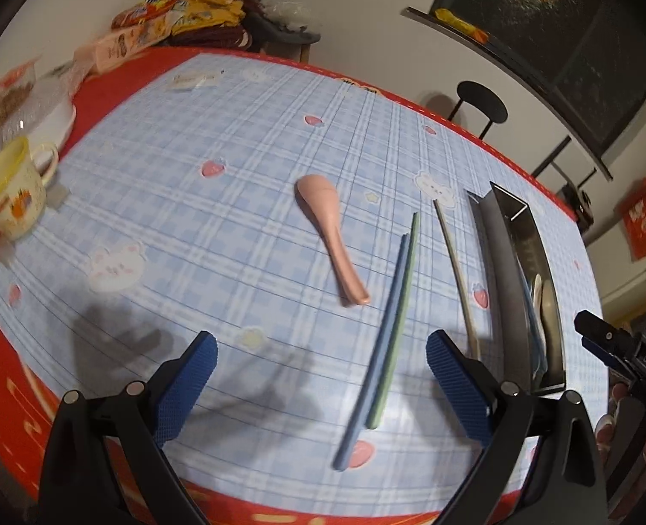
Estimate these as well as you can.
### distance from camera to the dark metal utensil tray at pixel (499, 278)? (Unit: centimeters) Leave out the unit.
27.2

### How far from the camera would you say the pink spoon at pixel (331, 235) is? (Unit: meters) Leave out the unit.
0.235

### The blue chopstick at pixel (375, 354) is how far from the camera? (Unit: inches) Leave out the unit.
7.9

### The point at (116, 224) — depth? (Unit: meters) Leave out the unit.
0.193

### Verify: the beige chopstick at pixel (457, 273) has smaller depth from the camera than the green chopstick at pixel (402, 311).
no

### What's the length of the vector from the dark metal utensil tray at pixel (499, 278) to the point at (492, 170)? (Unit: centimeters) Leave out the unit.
27.1

